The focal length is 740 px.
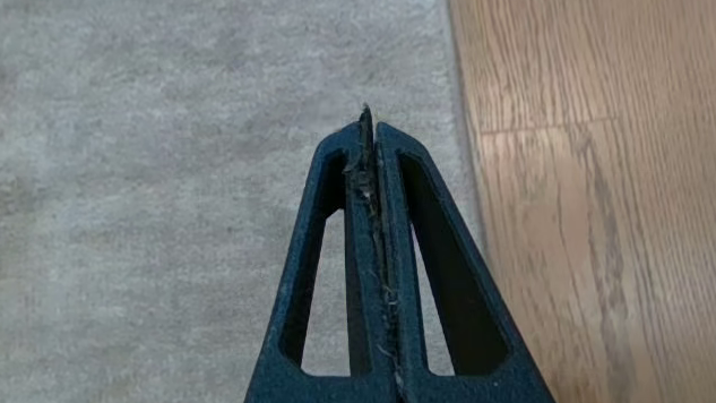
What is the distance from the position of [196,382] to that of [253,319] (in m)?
0.07

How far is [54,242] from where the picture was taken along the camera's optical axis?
65.4cm

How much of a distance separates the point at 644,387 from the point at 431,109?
30.4 cm

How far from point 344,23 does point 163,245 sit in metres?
0.27

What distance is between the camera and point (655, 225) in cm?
67.2

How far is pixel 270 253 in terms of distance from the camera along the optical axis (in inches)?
25.78

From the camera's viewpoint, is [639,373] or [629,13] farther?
[629,13]

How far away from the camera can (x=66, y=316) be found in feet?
2.11

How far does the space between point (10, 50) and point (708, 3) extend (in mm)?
669

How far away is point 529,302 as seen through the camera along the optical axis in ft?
2.16

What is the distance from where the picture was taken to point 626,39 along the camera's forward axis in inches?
27.61

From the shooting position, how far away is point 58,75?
0.68 metres

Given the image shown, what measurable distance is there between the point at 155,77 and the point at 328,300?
10.77 inches

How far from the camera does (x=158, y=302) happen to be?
64.6 centimetres

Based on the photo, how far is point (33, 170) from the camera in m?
0.67

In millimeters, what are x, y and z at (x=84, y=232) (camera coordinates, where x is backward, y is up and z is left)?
(-656, -29, 253)

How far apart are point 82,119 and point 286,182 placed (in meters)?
0.21

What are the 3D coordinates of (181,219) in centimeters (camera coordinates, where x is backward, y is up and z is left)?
(-65.9, -1.6, 16.3)

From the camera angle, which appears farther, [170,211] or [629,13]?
[629,13]

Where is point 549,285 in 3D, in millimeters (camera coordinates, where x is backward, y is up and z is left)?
(-661, -74, -166)
